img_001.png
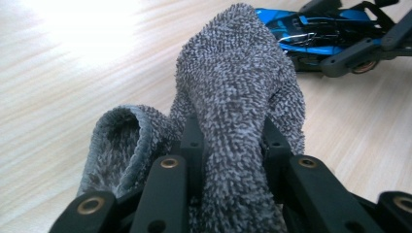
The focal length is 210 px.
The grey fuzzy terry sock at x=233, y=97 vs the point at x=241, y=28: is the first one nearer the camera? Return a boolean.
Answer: true
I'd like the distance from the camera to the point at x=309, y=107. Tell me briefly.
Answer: 18.6 centimetres from the camera.
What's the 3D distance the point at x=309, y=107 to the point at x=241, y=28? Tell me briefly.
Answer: Roughly 11.6 centimetres in a straight line.
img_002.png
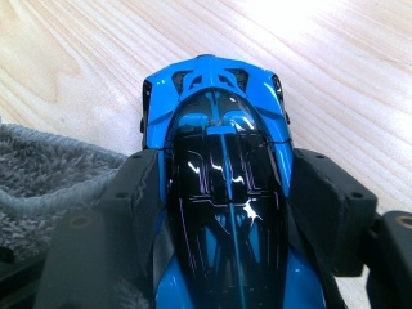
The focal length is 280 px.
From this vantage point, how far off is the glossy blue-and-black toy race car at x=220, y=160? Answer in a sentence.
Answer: Its depth is about 8.7 centimetres.
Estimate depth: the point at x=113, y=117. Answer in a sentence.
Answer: The point at x=113, y=117 sits about 15.1 centimetres away.
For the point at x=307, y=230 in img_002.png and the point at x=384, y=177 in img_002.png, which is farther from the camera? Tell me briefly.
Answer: Farther: the point at x=384, y=177 in img_002.png
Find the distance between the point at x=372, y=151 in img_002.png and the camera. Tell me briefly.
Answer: Maybe 14.5 centimetres.
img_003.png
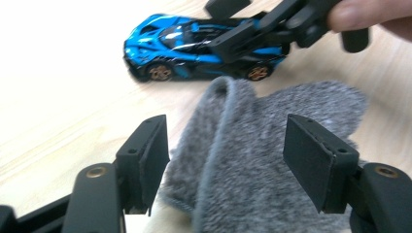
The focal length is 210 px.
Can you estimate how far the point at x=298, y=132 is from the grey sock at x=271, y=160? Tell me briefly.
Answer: Estimated: 5.8 centimetres.
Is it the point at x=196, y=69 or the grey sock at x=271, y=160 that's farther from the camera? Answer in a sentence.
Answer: That would be the point at x=196, y=69.
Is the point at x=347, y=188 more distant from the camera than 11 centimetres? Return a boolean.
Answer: false
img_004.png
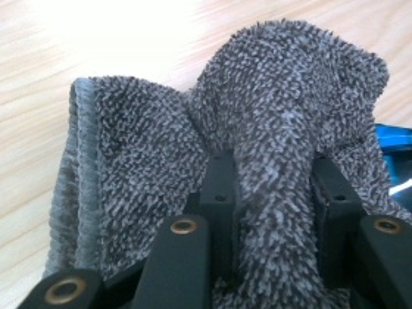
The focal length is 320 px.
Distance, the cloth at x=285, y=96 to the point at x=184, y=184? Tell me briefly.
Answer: Around 3.9 centimetres.
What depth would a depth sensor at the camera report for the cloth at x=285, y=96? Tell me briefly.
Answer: 8.0 centimetres, roughly.
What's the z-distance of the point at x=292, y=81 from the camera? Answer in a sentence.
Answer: The camera is 8.3 centimetres from the point at x=292, y=81.
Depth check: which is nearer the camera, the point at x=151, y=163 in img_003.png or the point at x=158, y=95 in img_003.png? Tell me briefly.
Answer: Going with the point at x=151, y=163 in img_003.png.
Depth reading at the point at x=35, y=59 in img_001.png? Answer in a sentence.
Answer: That's 15.9 centimetres.
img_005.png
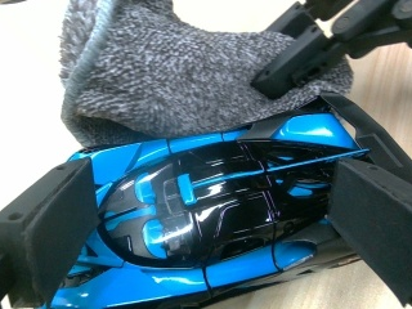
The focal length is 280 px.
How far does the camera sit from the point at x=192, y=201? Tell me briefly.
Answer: Close to 9.5 centimetres.
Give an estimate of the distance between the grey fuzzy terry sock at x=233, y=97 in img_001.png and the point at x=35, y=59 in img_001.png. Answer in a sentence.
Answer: My estimate is 16.4 centimetres.
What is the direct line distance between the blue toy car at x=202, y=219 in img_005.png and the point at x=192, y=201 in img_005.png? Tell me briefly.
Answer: About 0.7 centimetres, straight-line.
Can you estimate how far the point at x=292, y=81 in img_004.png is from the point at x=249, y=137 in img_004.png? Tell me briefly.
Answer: approx 2.0 centimetres
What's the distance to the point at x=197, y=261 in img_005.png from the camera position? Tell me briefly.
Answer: Roughly 9.1 centimetres from the viewpoint.
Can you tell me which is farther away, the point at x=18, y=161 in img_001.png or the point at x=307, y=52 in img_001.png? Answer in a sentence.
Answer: The point at x=307, y=52 in img_001.png, it's more distant.
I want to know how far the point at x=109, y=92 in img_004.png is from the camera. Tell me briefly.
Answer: Roughly 10.7 centimetres from the viewpoint.
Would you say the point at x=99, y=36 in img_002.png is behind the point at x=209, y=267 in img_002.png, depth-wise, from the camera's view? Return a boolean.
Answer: true
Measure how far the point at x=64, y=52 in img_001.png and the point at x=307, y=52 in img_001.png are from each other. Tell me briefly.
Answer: Straight line: 20.3 centimetres.
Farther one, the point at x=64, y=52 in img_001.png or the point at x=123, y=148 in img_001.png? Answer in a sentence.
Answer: That would be the point at x=64, y=52 in img_001.png.
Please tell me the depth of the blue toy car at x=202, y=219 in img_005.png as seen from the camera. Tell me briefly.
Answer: Depth: 9.4 centimetres.
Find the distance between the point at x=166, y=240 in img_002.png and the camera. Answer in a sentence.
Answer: It's about 8.3 centimetres away.
